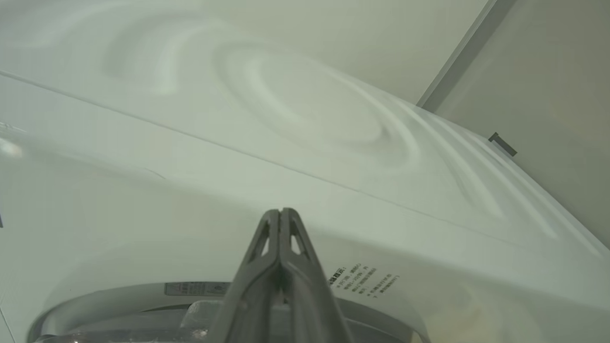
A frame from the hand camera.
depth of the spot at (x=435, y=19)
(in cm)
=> Roughly 67.7 cm.
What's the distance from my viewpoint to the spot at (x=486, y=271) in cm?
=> Its depth is about 19.5 cm.
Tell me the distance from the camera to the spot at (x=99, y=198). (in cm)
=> The spot at (x=99, y=198) sits about 13.4 cm away.
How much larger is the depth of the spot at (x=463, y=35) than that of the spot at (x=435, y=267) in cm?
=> Roughly 51.8 cm farther from the camera.
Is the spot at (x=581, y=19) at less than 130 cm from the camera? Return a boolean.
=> True
